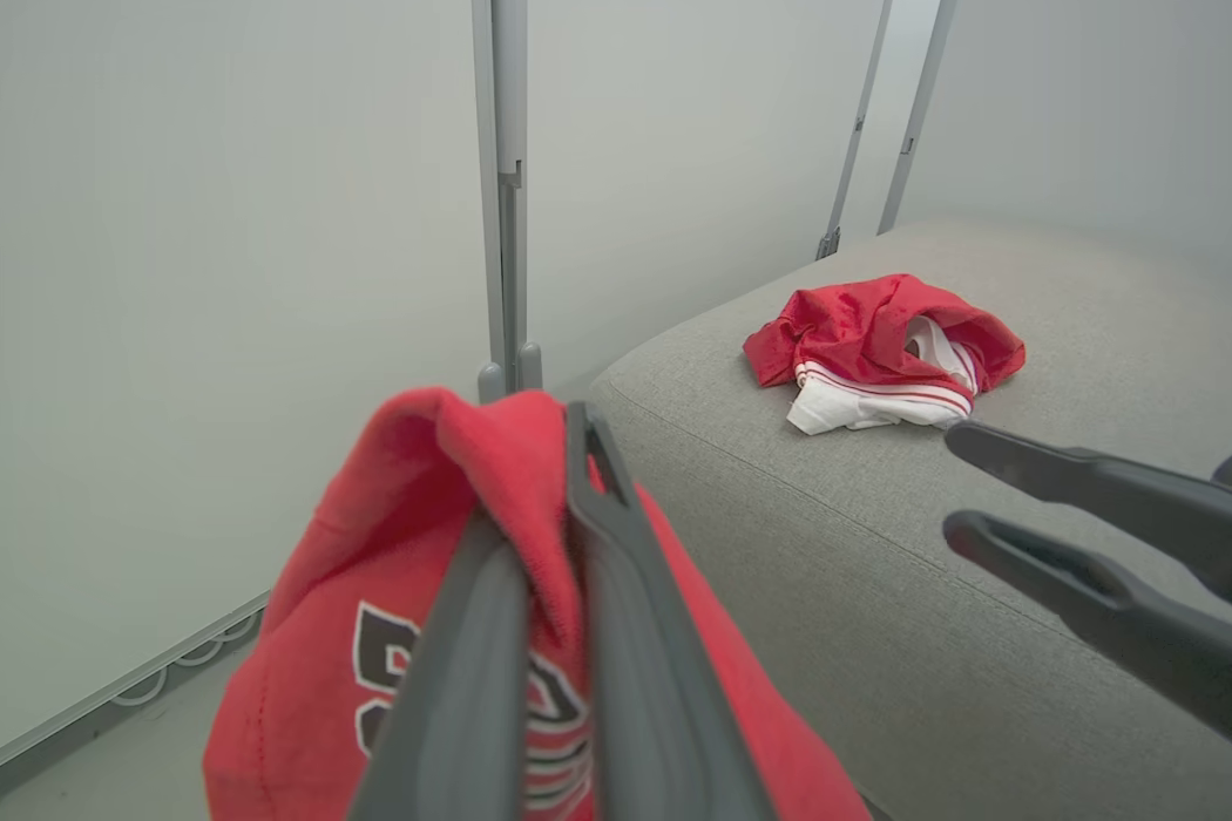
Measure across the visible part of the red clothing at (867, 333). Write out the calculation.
Real span ≈ 21.5 cm
Edge pixels: (766, 323), (1024, 349)
Span in pixels = √((1024 − 766)² + (349 − 323)²) = 259 px
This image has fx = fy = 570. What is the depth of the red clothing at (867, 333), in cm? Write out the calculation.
Depth = focal length × real span / span in pixels = 570 × 21.5 / 259 = 47.3 cm
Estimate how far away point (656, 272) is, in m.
1.021
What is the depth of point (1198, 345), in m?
0.603
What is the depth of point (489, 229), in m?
0.708
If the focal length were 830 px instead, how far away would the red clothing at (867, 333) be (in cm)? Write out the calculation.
Depth = focal length × real span / span in pixels = 830 × 21.5 / 259 = 68.9 cm
